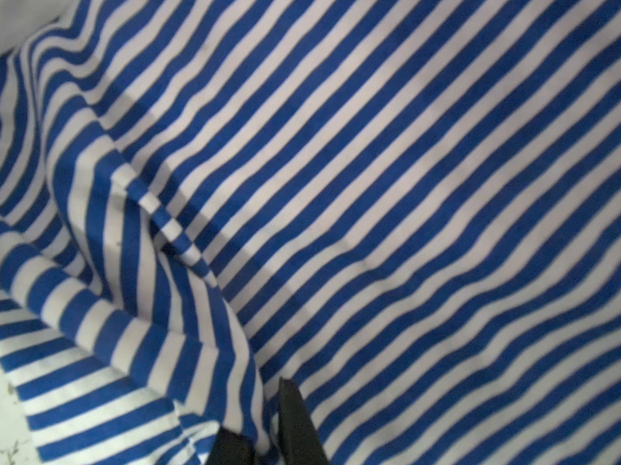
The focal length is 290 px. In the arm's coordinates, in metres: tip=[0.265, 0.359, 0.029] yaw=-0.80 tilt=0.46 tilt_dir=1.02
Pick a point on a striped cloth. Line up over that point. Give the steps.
Striped cloth: pixel (354, 184)
Where the gripper would land: (268, 398)
Offset right in the image ≈ 0.027 m
Offset up in the image ≈ 0.065 m
Image right, in the arm's axes = (cos(yaw), sin(yaw)) = (cos(-0.80), sin(-0.80)) = (0.697, -0.717)
Image up, in the arm's axes = (-sin(yaw), cos(yaw)) = (0.717, 0.697)
Move = offset right * image right + offset up * image up = 0.027 * (0.697, -0.717) + 0.065 * (0.717, 0.697) = (0.065, 0.026) m
Target = tip + move = (0.265, 0.359) + (0.065, 0.026) = (0.330, 0.385) m
Distance to move = sqrt(0.065^2 + 0.026^2) = 0.070 m
Already lined up (within 0.02 m)? 0.070 >= 0.02, so no
